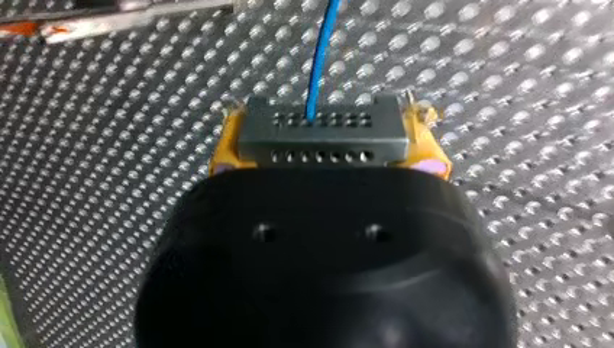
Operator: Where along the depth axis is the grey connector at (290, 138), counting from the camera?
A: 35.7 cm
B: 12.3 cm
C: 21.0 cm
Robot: B
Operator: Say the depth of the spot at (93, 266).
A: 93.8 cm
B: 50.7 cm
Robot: B
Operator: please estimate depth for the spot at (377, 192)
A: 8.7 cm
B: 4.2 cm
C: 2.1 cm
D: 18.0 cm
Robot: A
